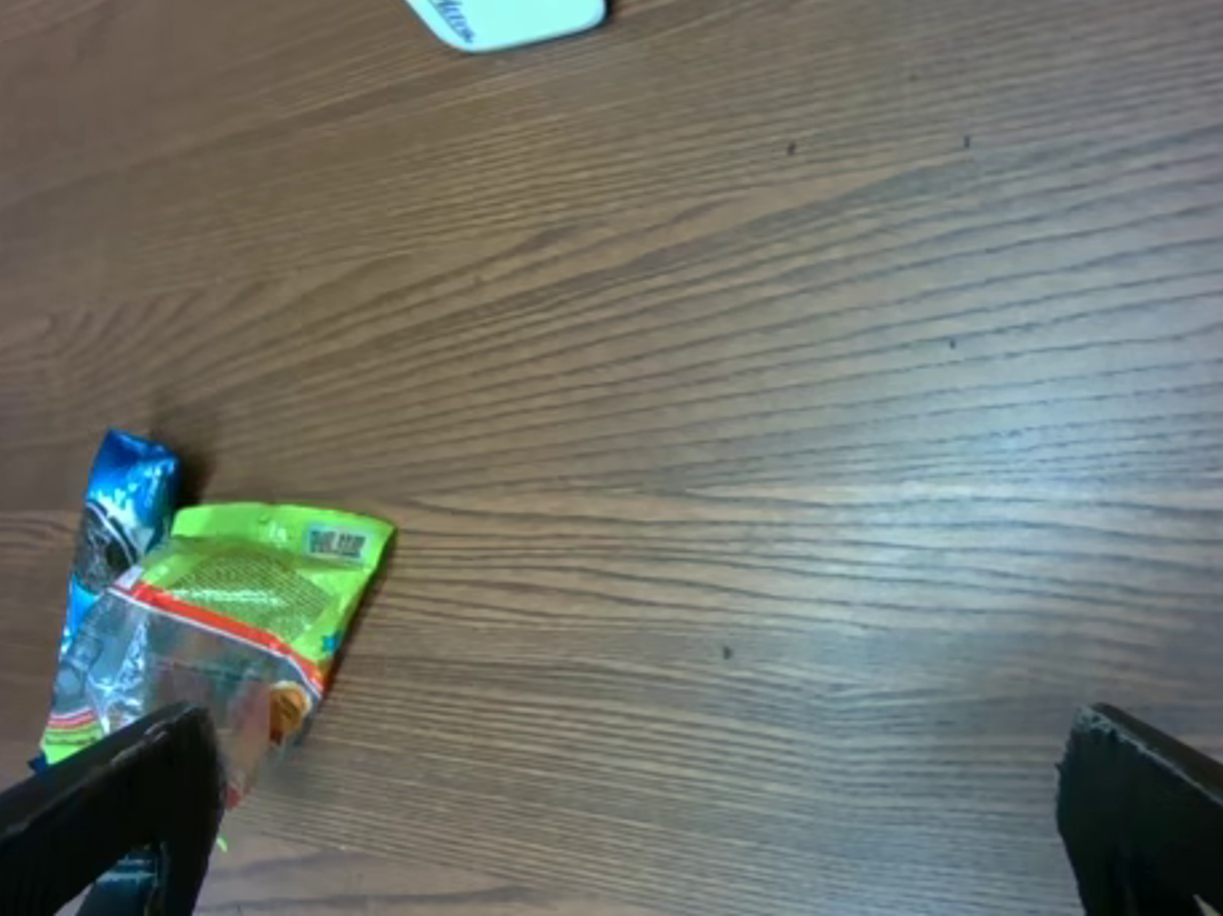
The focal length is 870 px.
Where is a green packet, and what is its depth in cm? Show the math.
Position in the image: (212, 631)
Endpoints: (104, 593), (324, 688)
Apparent size = √((324 - 104)² + (688 - 593)²) = 240 px
True size ≈ 10.2 cm
Depth = focal length × true size / apparent size = 870 × 10.2 / 240 = 37.0 cm
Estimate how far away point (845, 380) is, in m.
0.329
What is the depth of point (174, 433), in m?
0.479
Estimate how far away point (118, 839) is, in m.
0.077
